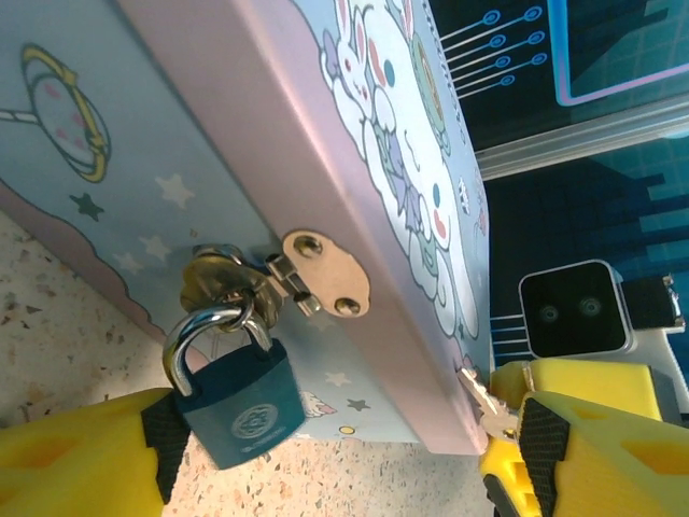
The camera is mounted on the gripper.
Q1. Determine the axial distance between the fingertips and the key. I need it in inches. Format: JSON
A1. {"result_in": 0.5}

Q2. Determine the axial distance between the fingertips and the pale blue cartoon tin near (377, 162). I need it in inches. Format: JSON
A2. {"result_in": 0.2}

Q3. Left/right offset of the brass hasp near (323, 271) with respect to the end effector? I need it in inches. Format: JSON Count left as positive.
A3. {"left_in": 0.2}

Q4. Vertical offset of the padlock w.r.t. gripper axis, end-effector frame. I need it in inches. Format: JSON Use signs: + is up.
A4. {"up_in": 0.4}

Q5. Find the gripper displacement, left-right and up-down in the camera view, that aligns it with the pale blue cartoon tin. I need it in inches. Format: JSON Count left and up as positive.
A5. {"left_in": -0.2, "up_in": 2.1}

Q6. Is the gripper pointing at the key tightly enough, meaning within 0.68 inches? Format: JSON
A6. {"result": false}

Q7. What left-right shift would put the TCP in line with the padlock? I need it in inches. Format: JSON Count left as positive.
A7. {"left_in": 0.9}

Q8. How far from the camera would you say the padlock is? I need it in inches. Format: JSON
A8. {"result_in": 3.2}

